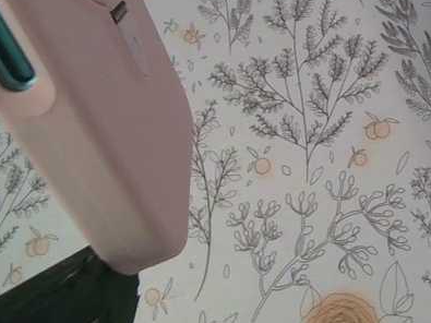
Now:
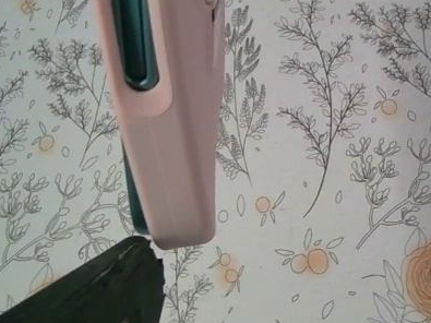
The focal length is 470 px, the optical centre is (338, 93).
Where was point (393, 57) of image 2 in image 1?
[259, 113]
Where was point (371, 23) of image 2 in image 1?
[232, 83]
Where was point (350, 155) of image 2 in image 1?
[231, 225]
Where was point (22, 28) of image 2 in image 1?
out of view
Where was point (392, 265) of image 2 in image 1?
out of view
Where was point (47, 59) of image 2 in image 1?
out of view
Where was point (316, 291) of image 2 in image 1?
out of view
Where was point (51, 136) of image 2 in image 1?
out of view
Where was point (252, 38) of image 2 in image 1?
hidden
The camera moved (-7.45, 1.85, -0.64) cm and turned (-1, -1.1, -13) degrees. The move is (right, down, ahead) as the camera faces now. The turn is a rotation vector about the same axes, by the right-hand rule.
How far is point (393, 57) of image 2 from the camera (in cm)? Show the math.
In image 1: (259, 113)
Lens distortion: small
Without the rotation = (259, 113) rotated by (1, 1.1, 13) degrees = (267, 88)
Shift in x = 267 − 393 = -126 px
Pixels from centre = 267 − 338 = -71 px
Depth = (focal length × move right − pixels from centre × move ahead) ÷ shift = (470 × (-7.45) − (-71) × (-0.64)) ÷ (-126) = (-3501.5 − 45.44) ÷ (-126) = -3546.94 ÷ (-126) = 28.2 cm
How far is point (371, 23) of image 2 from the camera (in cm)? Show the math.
In image 1: (232, 83)
Lens distortion: small
Without the rotation = (232, 83) rotated by (1, 1.1, 13) degrees = (247, 52)
Shift in x = 247 − 371 = -124 px
Pixels from centre = 247 − 338 = -91 px
Depth = (focal length × move right − pixels from centre × move ahead) ÷ shift = (470 × (-7.45) − (-91) × (-0.64)) ÷ (-124) = (-3501.5 − 58.24) ÷ (-124) = -3559.74 ÷ (-124) = 28.7 cm
